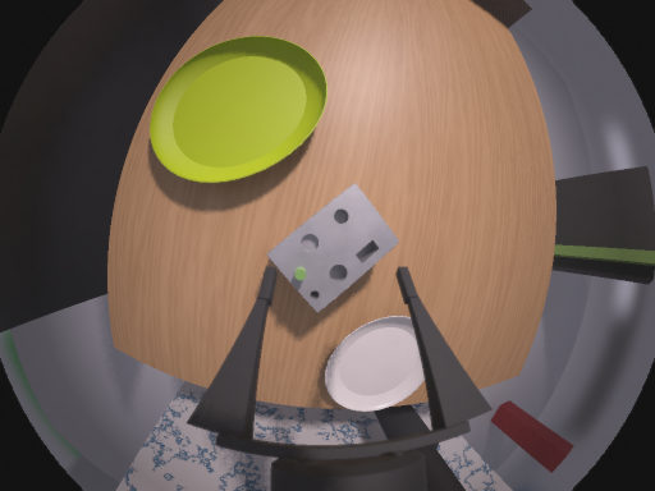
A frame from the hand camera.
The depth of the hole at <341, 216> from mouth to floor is 0.5 in.
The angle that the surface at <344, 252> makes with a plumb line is 90°.
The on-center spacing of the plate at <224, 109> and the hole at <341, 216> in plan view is 7.5 in.
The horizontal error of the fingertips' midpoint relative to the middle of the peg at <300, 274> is 1.0 in.
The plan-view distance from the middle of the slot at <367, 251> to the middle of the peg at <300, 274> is 2.5 in.
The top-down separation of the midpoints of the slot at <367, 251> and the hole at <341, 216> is 1.6 in.
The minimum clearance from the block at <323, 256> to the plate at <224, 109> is 2.5 in.
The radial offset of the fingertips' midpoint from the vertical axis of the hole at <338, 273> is 0.5 in.
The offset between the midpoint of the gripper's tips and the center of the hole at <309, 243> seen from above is 1.0 in.
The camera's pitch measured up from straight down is 8°.
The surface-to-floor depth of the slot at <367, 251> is 0.8 in.
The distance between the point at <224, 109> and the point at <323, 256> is 8.4 in.
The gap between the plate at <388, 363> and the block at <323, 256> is 2.1 in.
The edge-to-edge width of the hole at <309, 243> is 0.6 in.
